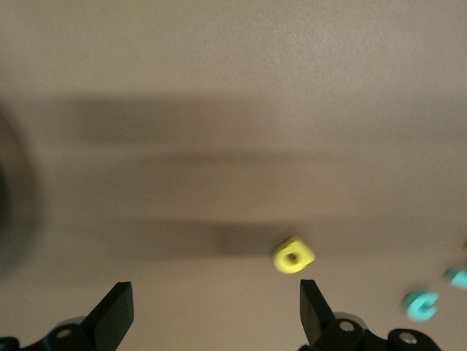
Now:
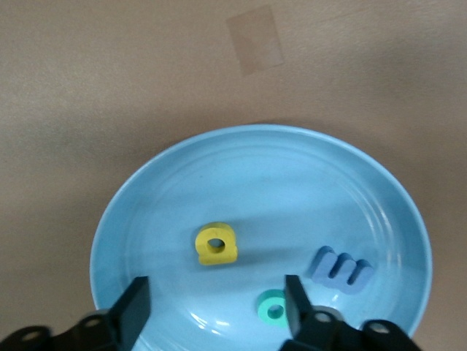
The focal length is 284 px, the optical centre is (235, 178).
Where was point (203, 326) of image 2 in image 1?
out of view
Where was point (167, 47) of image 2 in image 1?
out of view
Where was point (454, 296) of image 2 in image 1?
[65, 229]
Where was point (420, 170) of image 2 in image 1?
[3, 99]
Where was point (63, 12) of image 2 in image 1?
out of view
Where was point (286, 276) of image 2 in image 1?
on the gripper
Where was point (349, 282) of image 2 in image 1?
out of view
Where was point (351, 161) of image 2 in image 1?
out of view
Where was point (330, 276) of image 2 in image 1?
out of view
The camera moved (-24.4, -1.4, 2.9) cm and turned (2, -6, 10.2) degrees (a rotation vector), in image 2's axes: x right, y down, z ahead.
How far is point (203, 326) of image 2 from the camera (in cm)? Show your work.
Match in image 1: out of view, so can't triangulate
Depth by eye ≈ 19.6 cm
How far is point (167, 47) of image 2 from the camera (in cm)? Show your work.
Match in image 1: out of view, so can't triangulate
Depth by eye ≈ 14.8 cm
